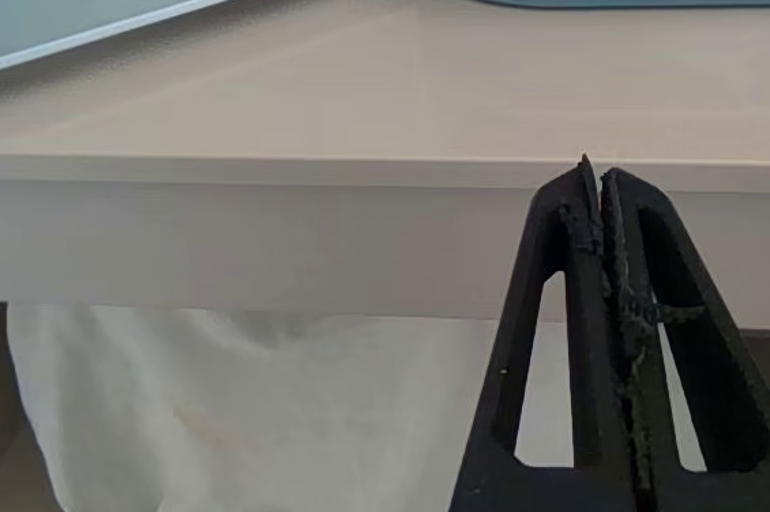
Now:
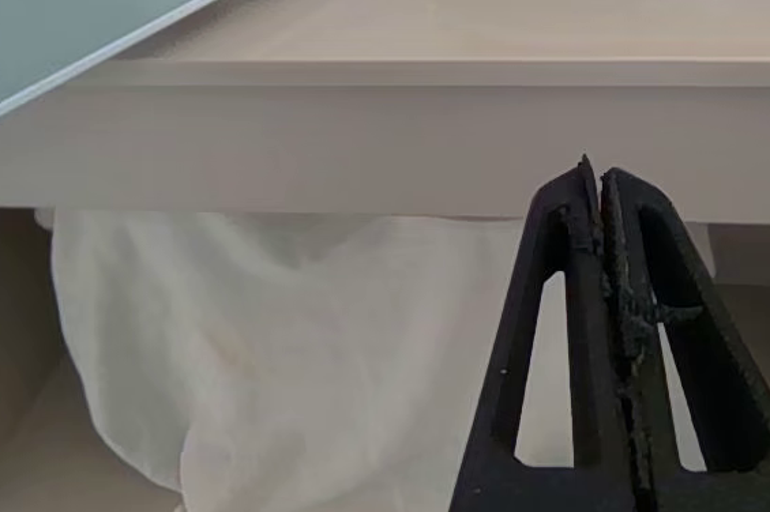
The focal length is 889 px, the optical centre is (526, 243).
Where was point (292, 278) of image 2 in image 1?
[270, 354]
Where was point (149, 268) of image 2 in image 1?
[114, 343]
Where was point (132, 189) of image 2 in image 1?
[83, 285]
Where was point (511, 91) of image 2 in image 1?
[511, 192]
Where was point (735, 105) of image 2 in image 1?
[769, 208]
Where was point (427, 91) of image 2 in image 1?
[414, 190]
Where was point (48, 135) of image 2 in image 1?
out of view
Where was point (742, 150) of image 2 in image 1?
out of view
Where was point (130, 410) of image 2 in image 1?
[98, 486]
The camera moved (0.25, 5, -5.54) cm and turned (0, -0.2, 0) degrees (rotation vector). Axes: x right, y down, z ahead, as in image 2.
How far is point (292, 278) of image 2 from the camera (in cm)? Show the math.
Match in image 1: (270, 354)
Lens distortion: small
Corrected for the turn = (270, 354) rotated by (0, 0.2, 0) degrees = (273, 354)
Parallax in y = 354 - 278 = 76 px
Pixels from centre = 354 - 243 = 111 px
Depth = (focal length · move down - pixels from centre · move ahead) / parallax = (889 · 5 - 111 · (-5.54)) / 76 = (4445 - (-614.94)) / 76 = 5059.94 / 76 = 66.6 cm
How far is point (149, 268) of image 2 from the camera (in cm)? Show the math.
Match in image 1: (114, 343)
Lens distortion: small
Corrected for the turn = (114, 343) rotated by (0, 0.2, 0) degrees = (118, 343)
Parallax in y = 343 - 268 = 75 px
Pixels from centre = 343 - 243 = 100 px
Depth = (focal length · move down - pixels from centre · move ahead) / parallax = (889 · 5 - 100 · (-5.54)) / 75 = (4445 - (-554)) / 75 = 4999 / 75 = 66.7 cm
